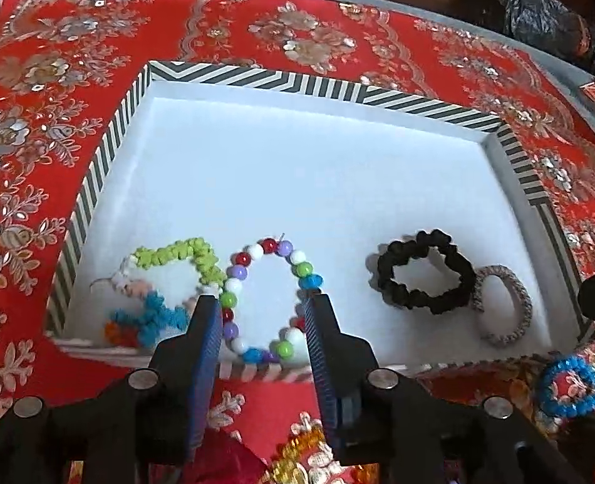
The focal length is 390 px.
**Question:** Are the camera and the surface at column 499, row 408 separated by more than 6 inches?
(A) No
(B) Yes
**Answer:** A

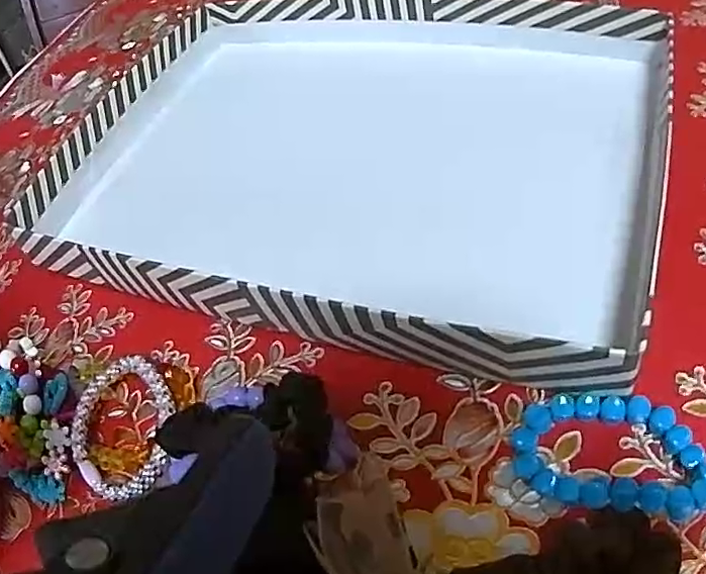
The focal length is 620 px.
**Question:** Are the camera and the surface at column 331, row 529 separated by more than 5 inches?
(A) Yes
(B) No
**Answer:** A

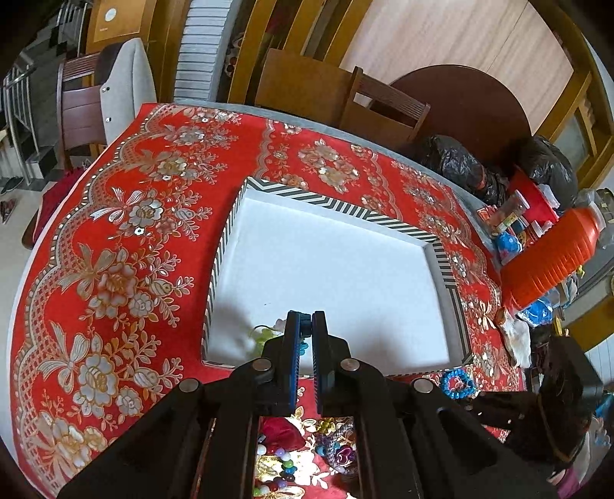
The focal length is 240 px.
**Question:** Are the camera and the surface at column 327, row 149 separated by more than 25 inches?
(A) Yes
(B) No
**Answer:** B

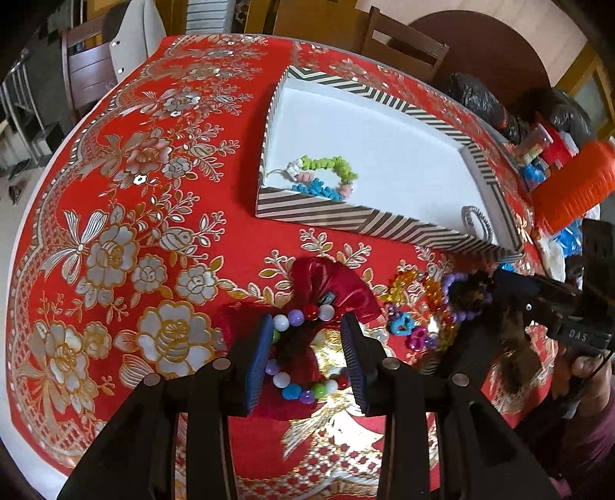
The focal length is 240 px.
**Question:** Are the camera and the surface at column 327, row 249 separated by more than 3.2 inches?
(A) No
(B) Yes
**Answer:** B

